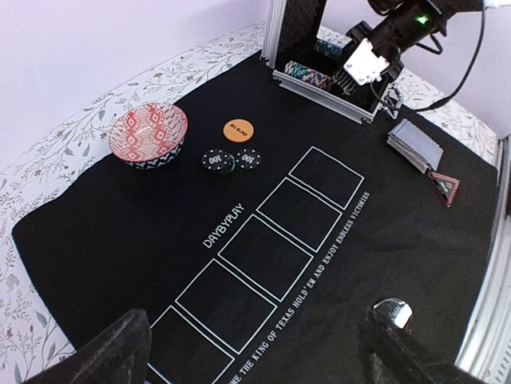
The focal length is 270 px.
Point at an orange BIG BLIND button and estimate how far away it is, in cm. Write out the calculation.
Pixel: (238, 131)
Opposite edges: (223, 131), (253, 131)
Size in pixels = 253 - 223 = 30 px
True size ≈ 4.7 cm
Distance = focal length · true size / size in pixels = 270 · 4.7 / 30 = 42.3 cm
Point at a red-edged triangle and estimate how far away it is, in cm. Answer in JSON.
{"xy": [445, 186], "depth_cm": 38.6}
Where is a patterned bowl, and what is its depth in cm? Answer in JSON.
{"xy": [146, 140], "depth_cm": 40.3}
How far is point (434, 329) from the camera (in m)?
0.268
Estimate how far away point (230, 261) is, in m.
0.318
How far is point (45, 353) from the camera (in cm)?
23.2
